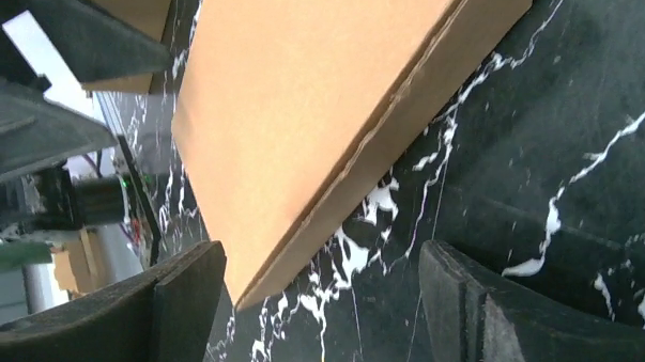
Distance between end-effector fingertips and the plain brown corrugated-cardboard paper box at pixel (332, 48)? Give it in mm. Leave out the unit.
67
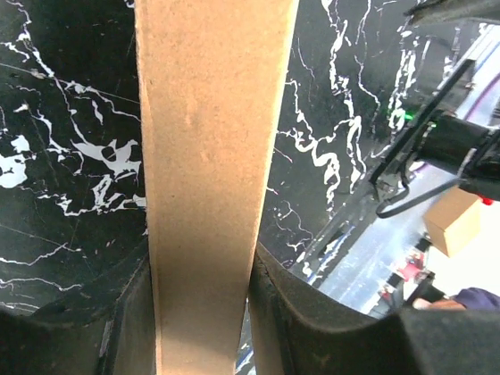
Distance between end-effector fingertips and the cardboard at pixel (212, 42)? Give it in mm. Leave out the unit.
94
